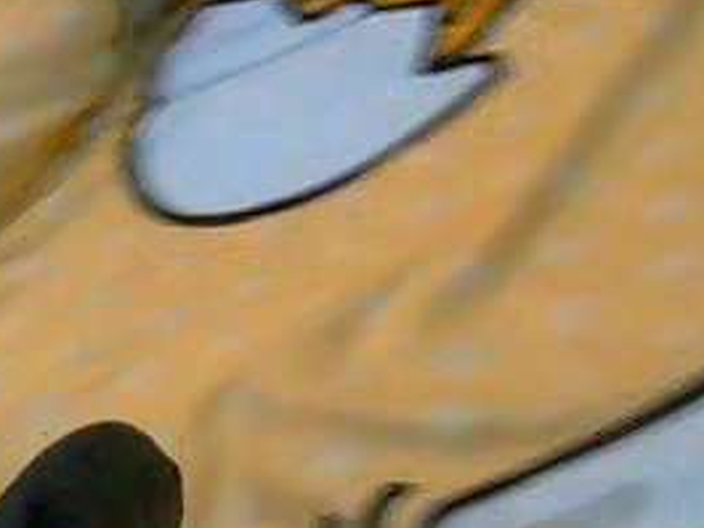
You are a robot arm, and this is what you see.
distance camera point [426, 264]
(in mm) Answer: 291 mm
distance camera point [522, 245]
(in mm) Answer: 285 mm
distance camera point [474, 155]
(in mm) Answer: 320 mm
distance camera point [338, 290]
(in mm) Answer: 296 mm
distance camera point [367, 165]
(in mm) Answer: 333 mm
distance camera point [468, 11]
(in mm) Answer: 378 mm
